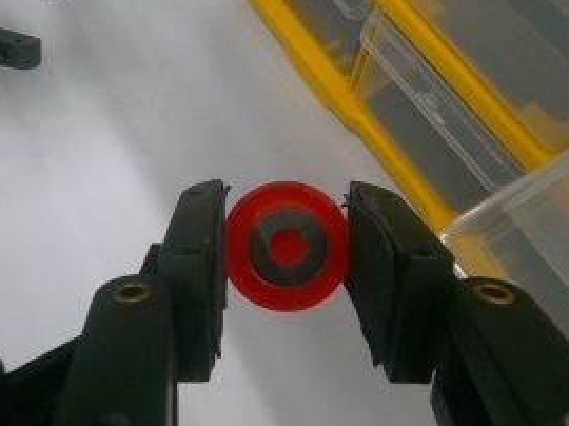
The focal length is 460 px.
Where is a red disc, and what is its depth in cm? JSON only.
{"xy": [279, 195], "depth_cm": 10.3}
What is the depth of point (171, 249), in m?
0.08
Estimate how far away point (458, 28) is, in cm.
20.8
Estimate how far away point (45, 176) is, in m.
0.33
